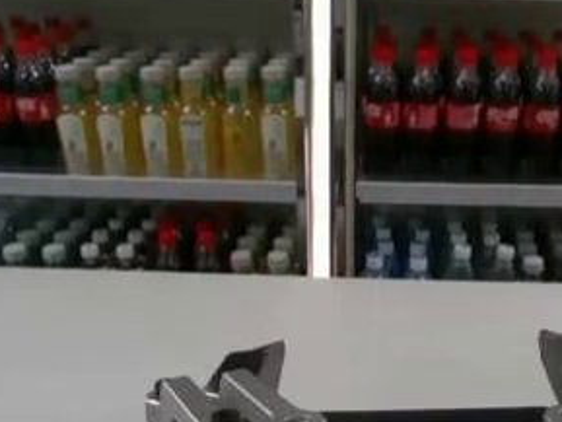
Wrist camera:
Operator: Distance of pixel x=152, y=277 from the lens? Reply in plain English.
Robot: The depth is 0.656m.
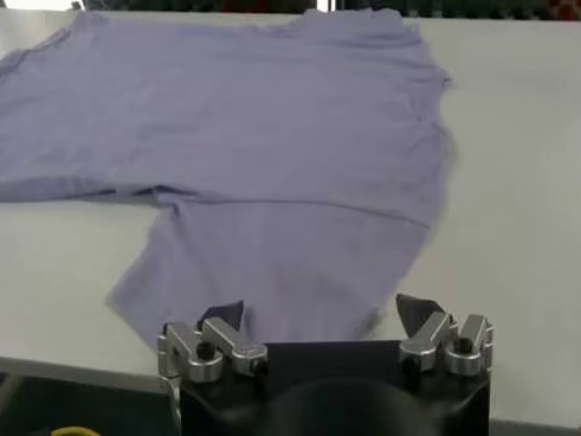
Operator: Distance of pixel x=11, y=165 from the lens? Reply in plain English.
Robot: The depth is 0.376m.
